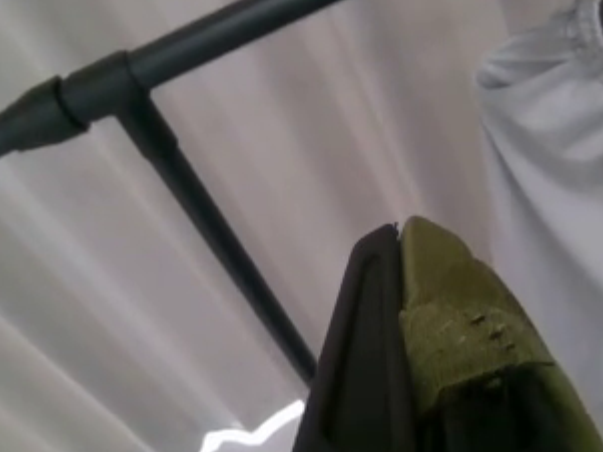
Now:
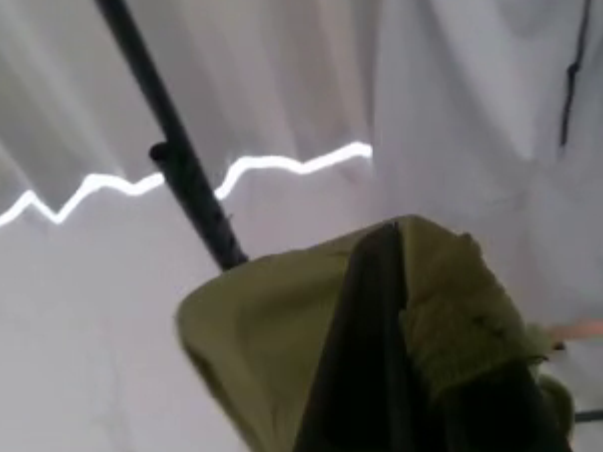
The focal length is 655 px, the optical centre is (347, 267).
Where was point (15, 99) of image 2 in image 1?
[134, 379]
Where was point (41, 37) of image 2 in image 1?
[152, 320]
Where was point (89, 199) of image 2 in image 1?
out of view
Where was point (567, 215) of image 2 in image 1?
out of view
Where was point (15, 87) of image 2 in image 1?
[133, 369]
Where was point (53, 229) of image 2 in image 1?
out of view
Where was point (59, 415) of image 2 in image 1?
out of view
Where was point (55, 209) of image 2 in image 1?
out of view
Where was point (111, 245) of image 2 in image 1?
out of view
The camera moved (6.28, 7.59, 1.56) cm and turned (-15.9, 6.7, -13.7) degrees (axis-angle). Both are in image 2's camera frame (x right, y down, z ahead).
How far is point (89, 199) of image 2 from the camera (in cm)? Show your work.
In image 1: out of view, so can't triangulate
Depth by eye ≈ 158.6 cm
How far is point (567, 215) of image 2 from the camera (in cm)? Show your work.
In image 1: out of view, so can't triangulate
Depth by eye ≈ 69.6 cm
